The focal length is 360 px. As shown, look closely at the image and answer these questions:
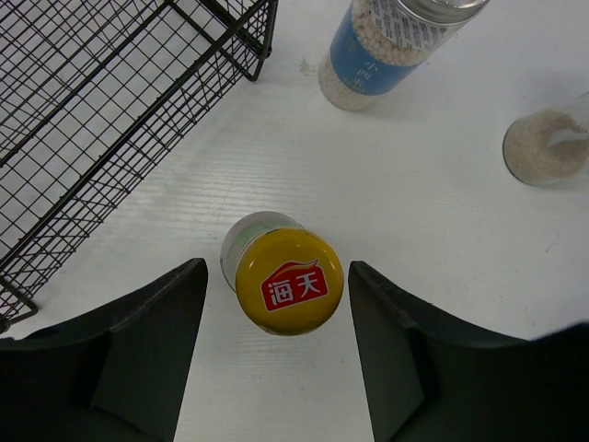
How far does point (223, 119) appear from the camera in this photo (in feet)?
0.943

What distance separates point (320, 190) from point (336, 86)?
0.267 ft

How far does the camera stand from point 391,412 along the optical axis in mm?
90

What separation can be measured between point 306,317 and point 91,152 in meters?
0.243

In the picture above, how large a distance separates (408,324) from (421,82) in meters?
0.287

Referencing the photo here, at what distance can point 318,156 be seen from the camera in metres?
0.298

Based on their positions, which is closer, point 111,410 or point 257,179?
point 111,410

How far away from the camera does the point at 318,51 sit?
30.0 cm

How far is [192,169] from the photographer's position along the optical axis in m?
0.284

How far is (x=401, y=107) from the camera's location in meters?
0.309

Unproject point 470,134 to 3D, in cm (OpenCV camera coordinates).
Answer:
(16.0, -8.2, 31.8)

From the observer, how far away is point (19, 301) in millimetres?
261

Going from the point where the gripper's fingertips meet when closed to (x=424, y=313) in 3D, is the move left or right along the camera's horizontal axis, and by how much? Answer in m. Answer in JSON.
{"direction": "right", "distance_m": 0.039}

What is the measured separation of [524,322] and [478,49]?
0.251 meters

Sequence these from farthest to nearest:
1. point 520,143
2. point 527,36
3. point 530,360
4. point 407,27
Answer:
point 527,36 → point 520,143 → point 407,27 → point 530,360

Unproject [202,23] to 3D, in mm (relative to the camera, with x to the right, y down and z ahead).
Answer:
(-71, -162, 285)

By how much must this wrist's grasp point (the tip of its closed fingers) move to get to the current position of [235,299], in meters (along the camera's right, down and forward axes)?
(-0.039, 0.041, 0.137)

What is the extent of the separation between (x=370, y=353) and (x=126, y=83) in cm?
26.7

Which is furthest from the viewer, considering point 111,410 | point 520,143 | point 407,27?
point 520,143

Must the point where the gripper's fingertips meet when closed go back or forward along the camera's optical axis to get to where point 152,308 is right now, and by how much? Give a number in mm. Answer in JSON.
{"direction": "back", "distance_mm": 54}

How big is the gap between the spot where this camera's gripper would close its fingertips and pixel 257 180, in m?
0.153

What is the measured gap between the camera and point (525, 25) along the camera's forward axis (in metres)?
0.328

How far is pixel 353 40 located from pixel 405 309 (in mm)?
183

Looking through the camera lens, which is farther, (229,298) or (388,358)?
(229,298)

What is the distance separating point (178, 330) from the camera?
11.6 cm

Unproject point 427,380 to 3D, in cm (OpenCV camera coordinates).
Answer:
(2.6, 2.9, 6.7)

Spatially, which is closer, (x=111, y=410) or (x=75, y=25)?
(x=111, y=410)
